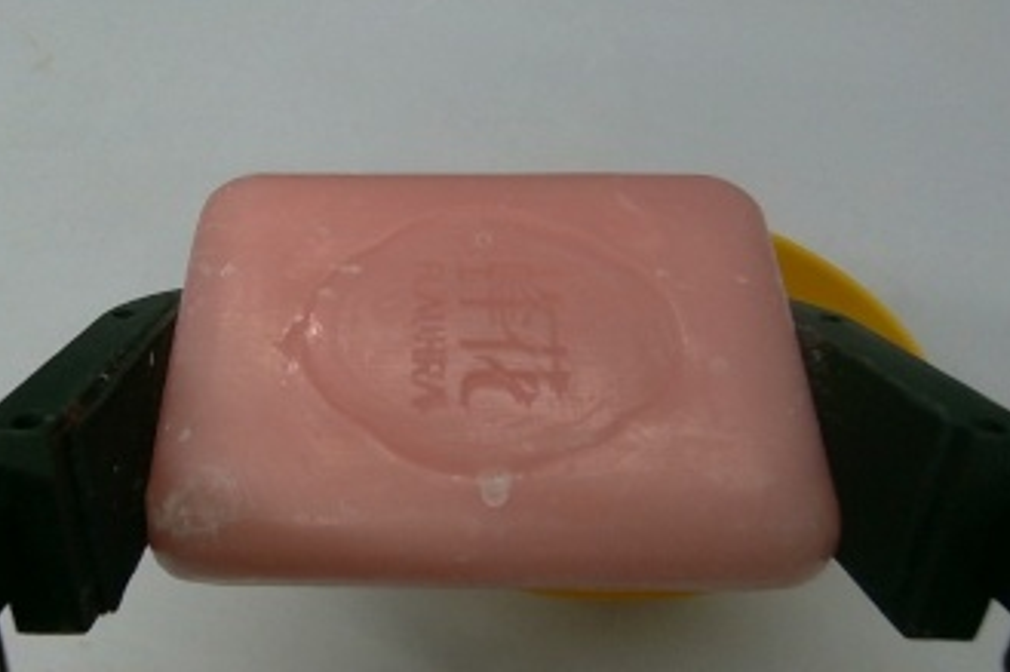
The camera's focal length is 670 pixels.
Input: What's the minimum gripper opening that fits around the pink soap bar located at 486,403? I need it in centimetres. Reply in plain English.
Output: Roughly 4.8 centimetres.
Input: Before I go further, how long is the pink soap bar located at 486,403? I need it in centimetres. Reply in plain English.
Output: I'd guess 7.2 centimetres.
